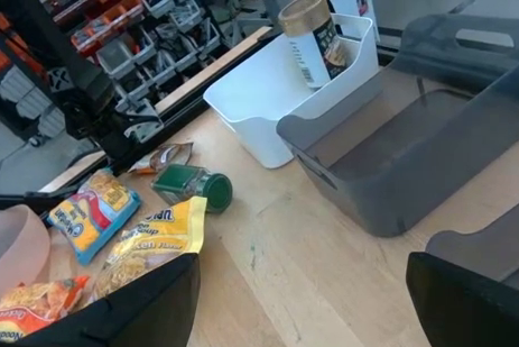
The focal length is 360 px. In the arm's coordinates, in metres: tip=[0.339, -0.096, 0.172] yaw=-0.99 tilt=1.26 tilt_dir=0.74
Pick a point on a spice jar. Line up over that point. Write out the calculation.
Spice jar: pixel (309, 36)
Going straight down, the gripper lands: below the image
Gap right in the image ≈ 0.016 m
Gap up in the image ≈ 0.391 m
Image right, in the arm's axes = (cos(yaw), sin(yaw)) = (cos(-0.99), sin(-0.99)) = (0.549, -0.836)
Image up, in the arm's axes = (-sin(yaw), cos(yaw)) = (0.836, 0.549)
Move = gap right × image right + gap up × image up = 0.016 × (0.549, -0.836) + 0.391 × (0.836, 0.549) = (0.336, 0.201) m
Target = tip + move = (0.339, -0.096) + (0.336, 0.201) = (0.675, 0.105) m
Distance to move = √(0.336² + 0.201²) = 0.392 m
Lined up before the move (within 0.02 m)? 0.392 ≥ 0.02, so no
